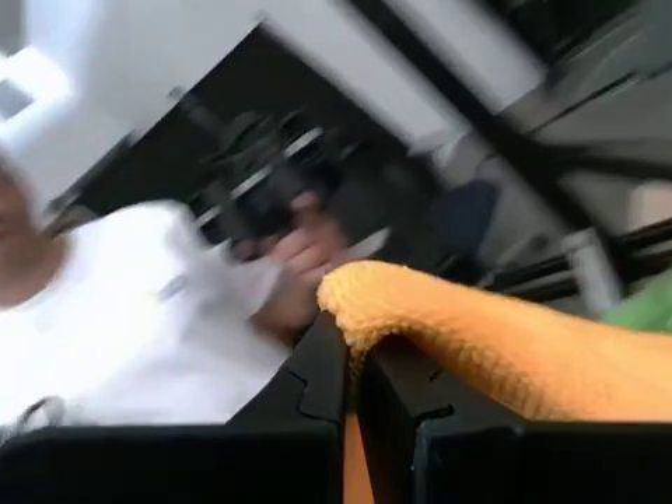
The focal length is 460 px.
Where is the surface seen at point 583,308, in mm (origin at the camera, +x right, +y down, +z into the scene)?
(348, 80, 658)

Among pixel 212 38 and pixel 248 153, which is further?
pixel 212 38

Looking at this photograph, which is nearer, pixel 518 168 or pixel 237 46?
pixel 518 168

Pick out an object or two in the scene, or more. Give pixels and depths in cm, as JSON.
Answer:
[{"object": "white shirt", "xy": [122, 329], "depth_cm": 46.4}]

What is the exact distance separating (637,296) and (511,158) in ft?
0.746

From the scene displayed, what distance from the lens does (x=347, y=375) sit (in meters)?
0.080

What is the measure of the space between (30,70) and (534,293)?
383.3 cm

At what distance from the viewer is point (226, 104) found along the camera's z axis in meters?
2.759

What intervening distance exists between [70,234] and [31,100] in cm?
344.9

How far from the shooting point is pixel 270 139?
0.462m

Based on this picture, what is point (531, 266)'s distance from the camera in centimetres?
79.2

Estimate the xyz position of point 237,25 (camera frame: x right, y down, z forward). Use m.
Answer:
(-0.643, -1.467, 2.913)

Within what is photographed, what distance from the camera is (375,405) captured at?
8.2 cm

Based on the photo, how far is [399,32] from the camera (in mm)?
504

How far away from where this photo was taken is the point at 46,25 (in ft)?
10.017

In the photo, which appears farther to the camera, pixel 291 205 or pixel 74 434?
pixel 291 205

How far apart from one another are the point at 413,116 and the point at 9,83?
2907mm

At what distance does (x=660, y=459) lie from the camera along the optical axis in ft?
0.119
